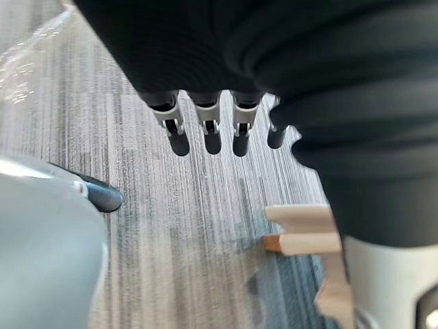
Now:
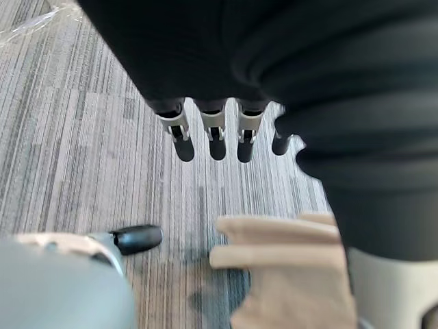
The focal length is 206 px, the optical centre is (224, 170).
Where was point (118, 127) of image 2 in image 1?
[157, 128]
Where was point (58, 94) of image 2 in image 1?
[94, 99]
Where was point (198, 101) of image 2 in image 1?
on the gripper
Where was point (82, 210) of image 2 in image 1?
[140, 212]
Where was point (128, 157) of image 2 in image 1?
[171, 157]
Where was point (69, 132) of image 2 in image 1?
[113, 137]
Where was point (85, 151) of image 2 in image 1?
[131, 154]
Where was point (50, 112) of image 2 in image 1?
[90, 118]
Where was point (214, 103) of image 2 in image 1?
on the gripper
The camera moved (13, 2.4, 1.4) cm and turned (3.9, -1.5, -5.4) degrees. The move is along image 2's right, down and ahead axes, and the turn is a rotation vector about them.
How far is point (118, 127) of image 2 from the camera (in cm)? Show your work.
Same point in image 1: (157, 128)
Lens distortion: small
Corrected for the turn = (157, 128) rotated by (-3.9, 1.5, 5.4) degrees = (167, 137)
Shift in x = 167 - 118 = 49 px
Pixels from centre = 167 - 224 = -57 px
Depth = (focal length * move right - pixels from centre * move ahead) / shift = (206 * 13 - (-57) * 1.4) / 49 = (2678 - (-79.8)) / 49 = 2757.8 / 49 = 56.3 cm
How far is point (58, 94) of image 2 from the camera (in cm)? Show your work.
Same point in image 1: (94, 99)
Lens distortion: small
Corrected for the turn = (94, 99) rotated by (-3.9, 1.5, 5.4) degrees = (110, 104)
Shift in x = 110 - 58 = 52 px
Pixels from centre = 110 - 224 = -114 px
Depth = (focal length * move right - pixels from centre * move ahead) / shift = (206 * 13 - (-114) * 1.4) / 52 = (2678 - (-159.6)) / 52 = 2837.6 / 52 = 54.6 cm
